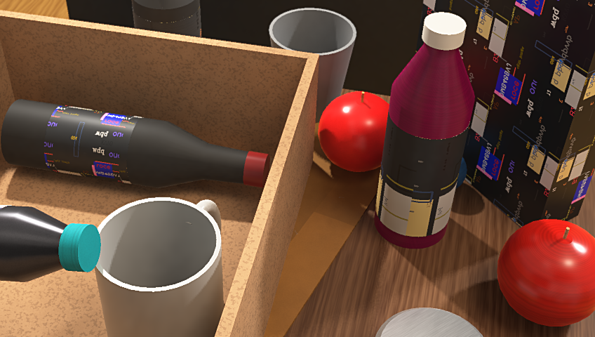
Tell me how far into the scene the spot at (525, 243) sits, measured from the camera. Report lengths in centimeters. Digits only. 62
Tell me how far into the scene the mug near (161, 260) sits, measured from the camera. Report lengths in centimeters. Digits only. 62
Tell me how far into the scene the bottle near (43, 244) sits, measured from the camera. Report lengths in centimeters. Digits only. 51
Tell me how far into the scene the spot at (224, 219) sits, measured from the camera. Report lengths in centimeters. Digits only. 72
Tell me how far into the scene the spot at (317, 146) sits, measured from the camera. Report lengths in centimeters. Digits only. 80
Tell me how far into the scene the spot at (293, 223) sits, measured from the camera. Report lengths in centimeters. Digits only. 71
